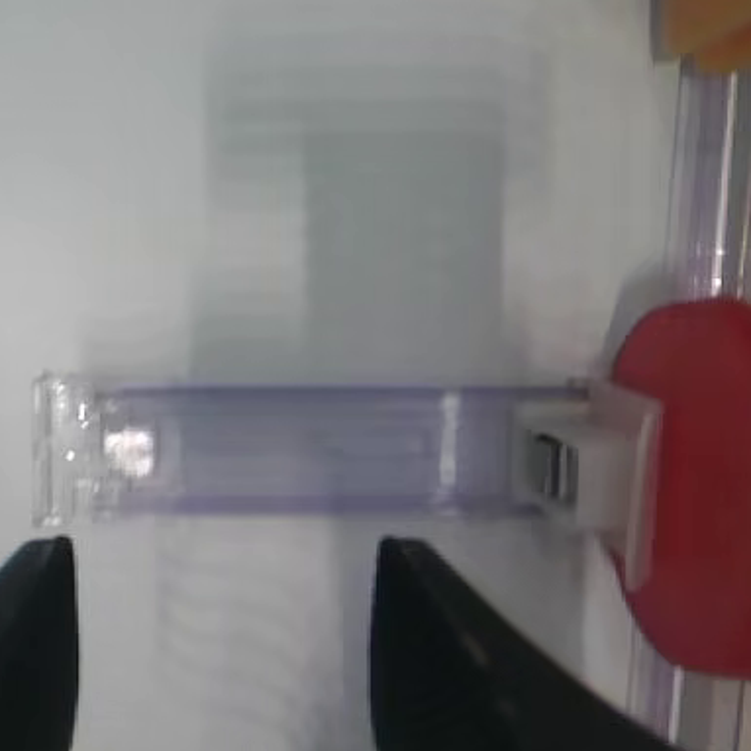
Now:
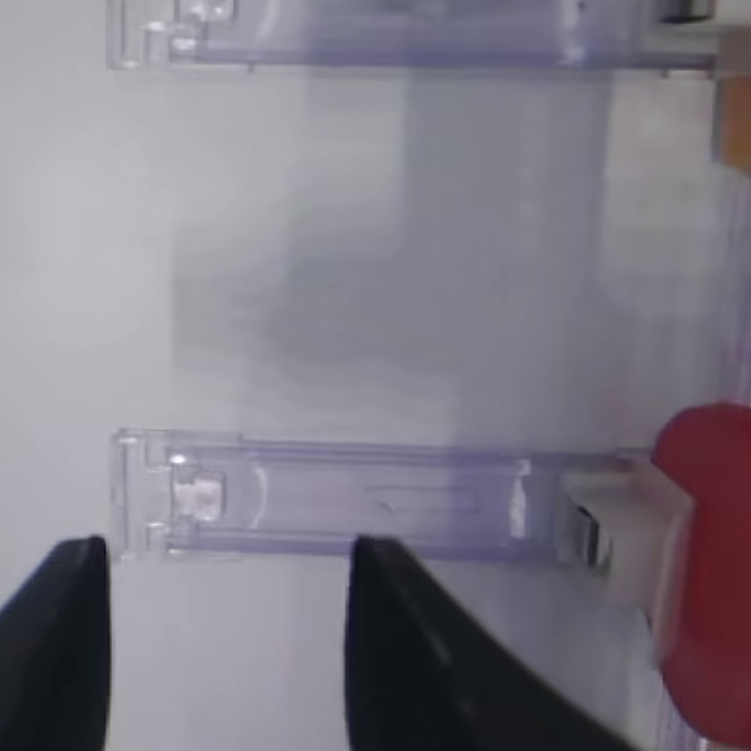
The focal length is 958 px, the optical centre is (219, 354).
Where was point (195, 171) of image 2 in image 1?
[113, 88]
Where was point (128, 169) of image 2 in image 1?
[40, 87]
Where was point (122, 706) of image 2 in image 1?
hidden
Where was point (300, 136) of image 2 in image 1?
[227, 47]
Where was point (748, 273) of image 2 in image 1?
[694, 178]
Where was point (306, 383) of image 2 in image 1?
[243, 319]
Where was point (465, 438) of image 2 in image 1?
[414, 373]
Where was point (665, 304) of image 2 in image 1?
[614, 220]
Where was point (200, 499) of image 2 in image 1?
[133, 451]
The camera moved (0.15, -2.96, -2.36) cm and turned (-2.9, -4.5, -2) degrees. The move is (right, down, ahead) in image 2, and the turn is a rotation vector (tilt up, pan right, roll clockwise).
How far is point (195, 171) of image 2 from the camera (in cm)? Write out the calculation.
Match in image 1: (113, 88)
Lens distortion: small
With the camera's turn undone = (113, 88) rotated by (2.9, 4.5, 2) degrees = (198, 34)
Disparity in y = 34 - 171 = -137 px
Pixels from centre = 34 - 354 = -320 px
Depth = (focal length × move down - pixels from centre × move ahead) / disparity = (958 × (-2.96) - (-320) × (-2.36)) / (-137) = (-2835.68 - 755.2) / (-137) = -3590.88 / (-137) = 26.2 cm
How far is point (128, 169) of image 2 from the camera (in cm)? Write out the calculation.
Match in image 1: (40, 87)
Lens distortion: small
With the camera's turn undone = (40, 87) rotated by (2.9, 4.5, 2) degrees = (125, 32)
Disparity in y = 32 - 169 = -137 px
Pixels from centre = 32 - 354 = -322 px
Depth = (focal length × move down - pixels from centre × move ahead) / disparity = (958 × (-2.96) - (-322) × (-2.36)) / (-137) = (-2835.68 - 759.92) / (-137) = -3595.6 / (-137) = 26.2 cm
